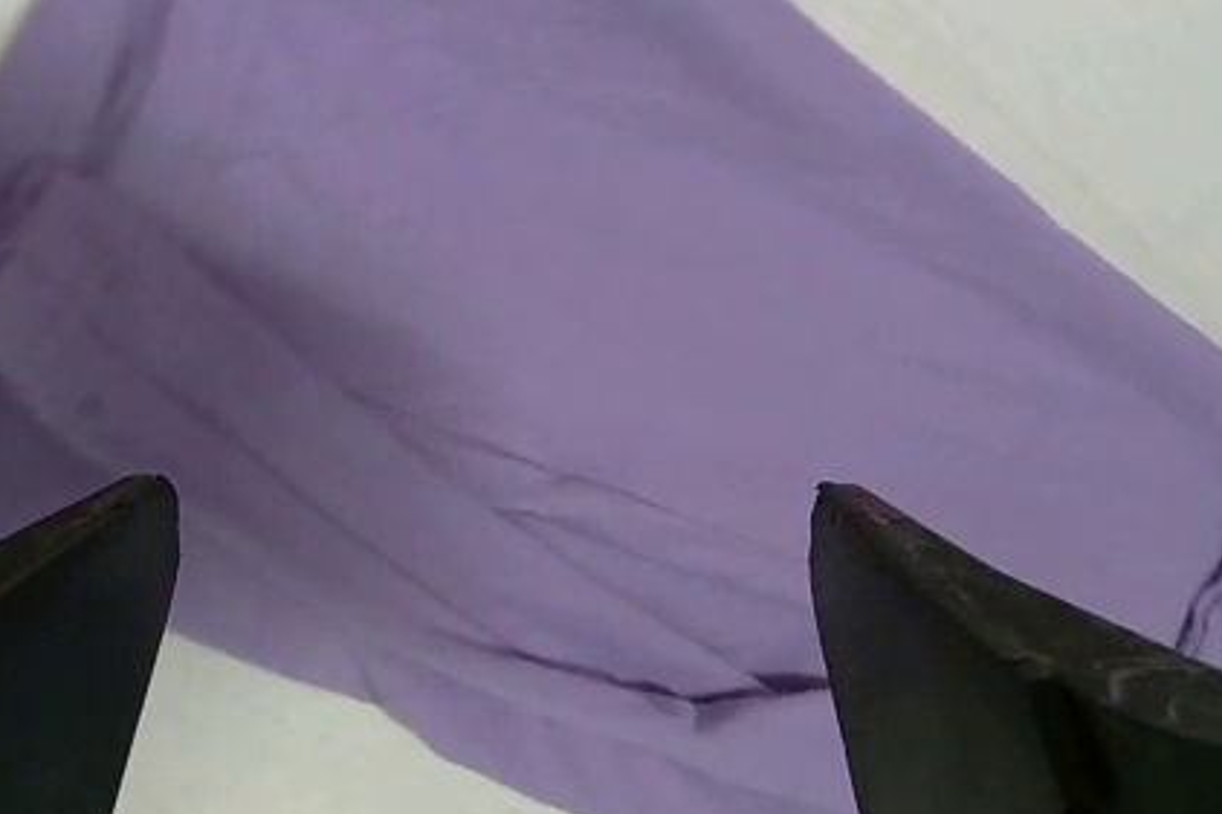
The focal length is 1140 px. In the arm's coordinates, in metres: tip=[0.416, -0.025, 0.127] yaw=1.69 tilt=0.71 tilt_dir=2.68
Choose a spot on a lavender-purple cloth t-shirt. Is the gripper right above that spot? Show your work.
Lavender-purple cloth t-shirt: at (406, 201)
Going straight down, the gripper lands at: (286, 308)
Error right in the picture ≈ 0.028 m
Error up in the picture ≈ 0.022 m
Picture right, in the arm's axes = (cos(yaw), sin(yaw)) = (cos(1.69), sin(1.69)) = (-0.119, 0.993)
Picture up, in the arm's axes = (-sin(yaw), cos(yaw)) = (-0.993, -0.119)
Move = error right * picture right + error up * picture up = 0.028 * (-0.119, 0.993) + 0.022 * (-0.993, -0.119) = (-0.025, 0.025) m
New position = tip + move = (0.416, -0.025) + (-0.025, 0.025) = (0.391, 0.000) m
Length of the move = sqrt((-0.025)^2 + 0.025^2) = 0.035 m
Lined up (within 0.02 m)? 0.035 >= 0.02, so no
